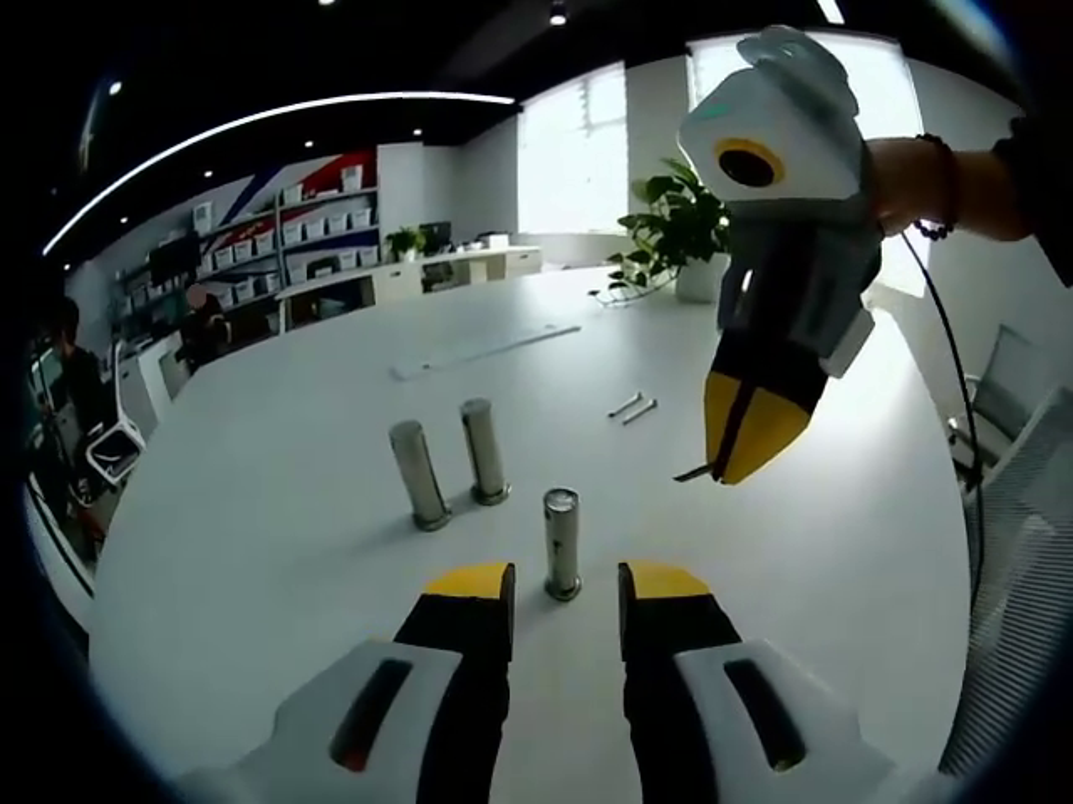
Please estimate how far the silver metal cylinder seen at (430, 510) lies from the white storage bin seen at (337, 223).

515.2 cm

